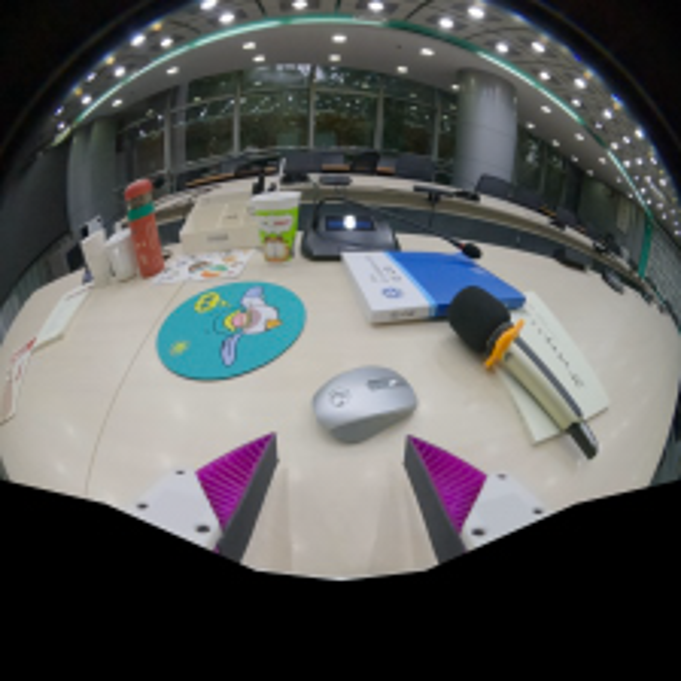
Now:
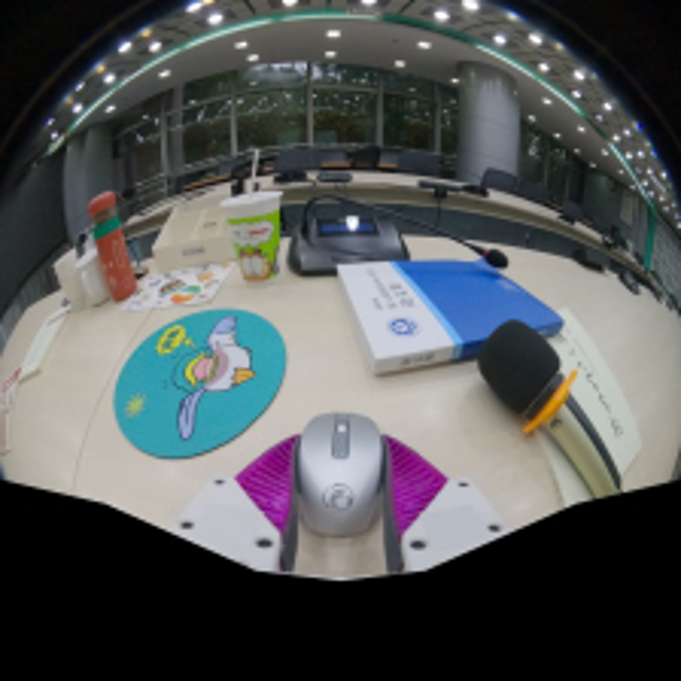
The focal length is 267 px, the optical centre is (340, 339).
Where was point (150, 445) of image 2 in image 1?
[196, 372]
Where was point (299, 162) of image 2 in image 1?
[300, 164]
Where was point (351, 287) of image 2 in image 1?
[353, 267]
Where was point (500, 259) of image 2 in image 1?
[473, 251]
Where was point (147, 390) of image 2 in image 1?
[190, 336]
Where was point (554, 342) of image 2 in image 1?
[517, 314]
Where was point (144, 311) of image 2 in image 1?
[176, 283]
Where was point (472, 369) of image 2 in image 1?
[446, 326]
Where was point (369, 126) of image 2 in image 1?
[368, 129]
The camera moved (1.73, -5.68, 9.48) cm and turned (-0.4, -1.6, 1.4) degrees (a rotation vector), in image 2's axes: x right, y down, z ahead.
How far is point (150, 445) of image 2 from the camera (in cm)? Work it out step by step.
Same point in image 1: (196, 372)
Lens distortion: too large to triangulate
Depth ≈ 18.0 cm
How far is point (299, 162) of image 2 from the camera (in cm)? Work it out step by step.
Same point in image 1: (300, 164)
Lens distortion: too large to triangulate
Depth ≈ 204.5 cm
